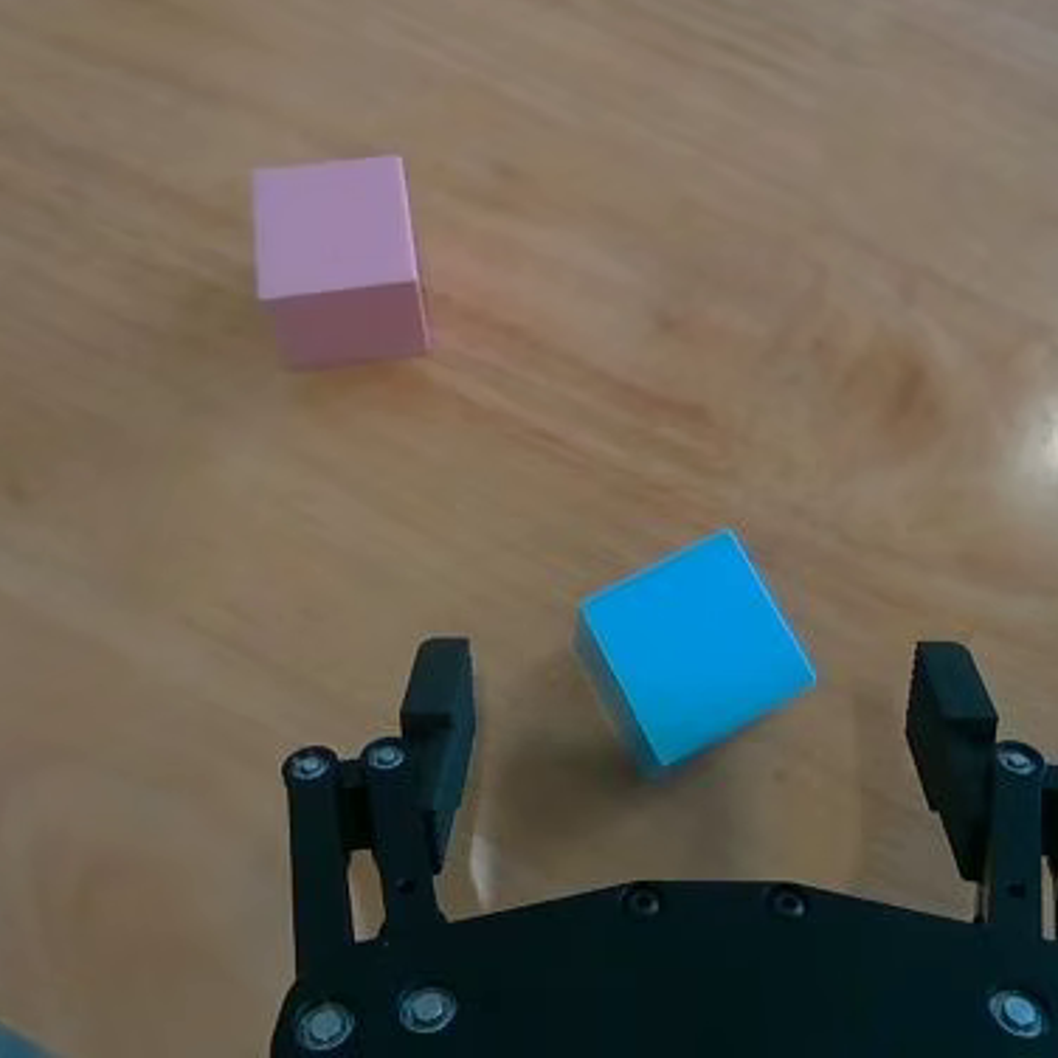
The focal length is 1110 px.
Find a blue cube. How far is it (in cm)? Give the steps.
Position in the image: (696, 645)
Edge pixels: (647, 570), (736, 733)
Apparent size = sqrt((736 - 647)**2 + (733 - 570)**2) = 186 px
Physical size ~ 3.0 cm
Depth = focal length * physical size / apparent size = 1110 * 3.0 / 186 = 17.9 cm
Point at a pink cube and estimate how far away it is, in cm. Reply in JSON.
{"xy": [339, 260], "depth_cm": 20.9}
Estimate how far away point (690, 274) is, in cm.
25.0
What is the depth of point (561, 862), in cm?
19.6
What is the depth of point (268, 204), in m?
0.21
